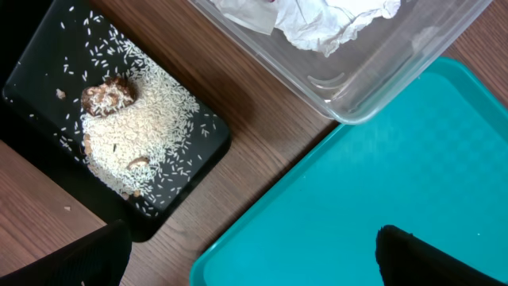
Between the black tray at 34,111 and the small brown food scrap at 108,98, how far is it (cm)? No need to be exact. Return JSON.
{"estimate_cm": 12}

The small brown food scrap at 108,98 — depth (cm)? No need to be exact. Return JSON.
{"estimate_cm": 28}

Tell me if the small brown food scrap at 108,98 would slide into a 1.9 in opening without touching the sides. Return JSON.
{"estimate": true}

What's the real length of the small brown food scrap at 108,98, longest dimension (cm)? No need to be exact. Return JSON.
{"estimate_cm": 6}

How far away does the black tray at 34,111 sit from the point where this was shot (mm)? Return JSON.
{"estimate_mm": 321}

